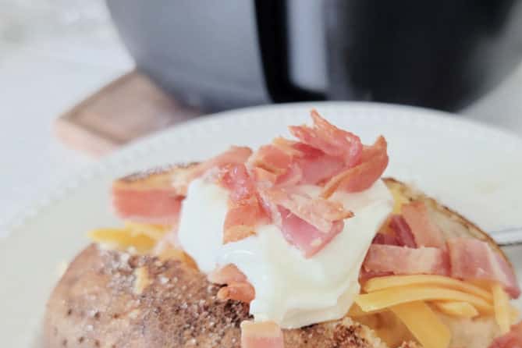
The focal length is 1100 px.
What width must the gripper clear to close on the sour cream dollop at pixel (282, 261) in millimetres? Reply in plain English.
I'd estimate 44 mm.
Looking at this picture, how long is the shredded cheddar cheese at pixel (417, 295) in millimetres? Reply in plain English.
close to 33 mm
